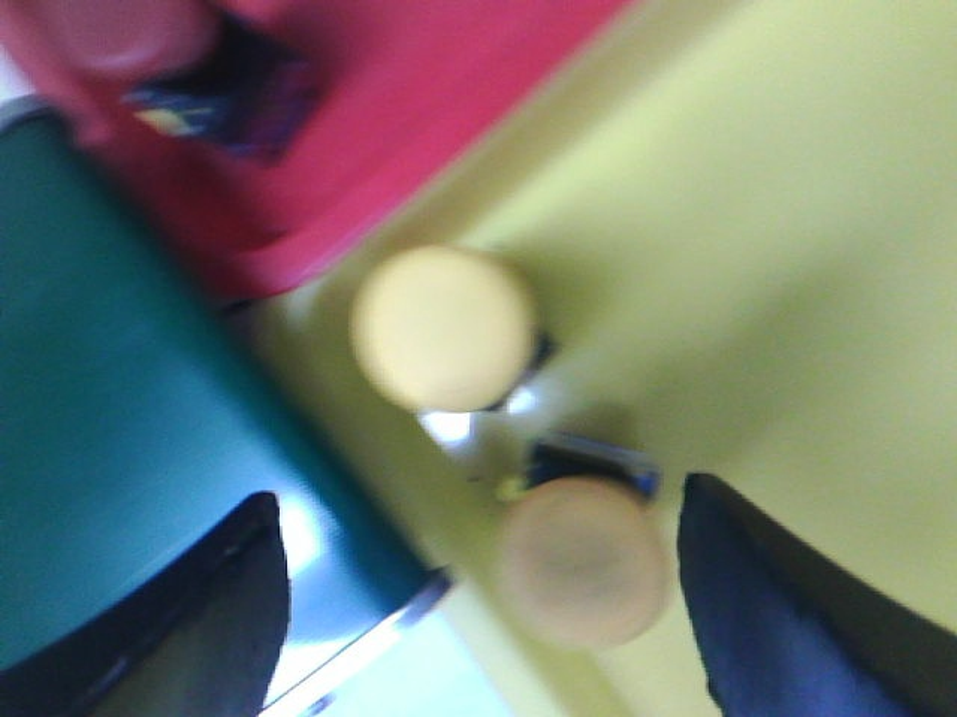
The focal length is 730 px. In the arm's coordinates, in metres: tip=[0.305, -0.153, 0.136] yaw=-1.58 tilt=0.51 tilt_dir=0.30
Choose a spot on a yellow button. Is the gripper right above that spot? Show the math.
Yellow button: at (443, 314)
Going straight down, the gripper lands at: (523, 507)
Offset right in the image ≈ -0.015 m
Offset up in the image ≈ 0.044 m
Image right, in the arm's axes = (cos(yaw), sin(yaw)) = (cos(-1.58), sin(-1.58)) = (-0.009, -1.000)
Image up, in the arm's axes = (-sin(yaw), cos(yaw)) = (1.000, -0.009)
Move = offset right · image right + offset up · image up = -0.015 · (-0.009, -1.000) + 0.044 · (1.000, -0.009) = (0.044, 0.015) m
Target = tip + move = (0.305, -0.153) + (0.044, 0.015) = (0.349, -0.138) m
Distance to move = √(0.044² + 0.015²) = 0.046 m
Lined up (within 0.02 m)? 0.046 ≥ 0.02, so no
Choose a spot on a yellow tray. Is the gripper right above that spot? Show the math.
Yellow tray: at (722, 200)
Going straight down, the gripper lands at: (523, 507)
Offset right in the image ≈ 0.059 m
Offset up in the image ≈ 0.087 m
Image right, in the arm's axes = (cos(yaw), sin(yaw)) = (cos(-1.58), sin(-1.58)) = (-0.009, -1.000)
Image up, in the arm's axes = (-sin(yaw), cos(yaw)) = (1.000, -0.009)
Move = offset right · image right + offset up · image up = 0.059 · (-0.009, -1.000) + 0.087 · (1.000, -0.009) = (0.086, -0.060) m
Target = tip + move = (0.305, -0.153) + (0.086, -0.060) = (0.391, -0.213) m
Distance to move = √(0.086² + (-0.060)²) = 0.105 m
Lined up (within 0.02 m)? 0.105 ≥ 0.02, so no
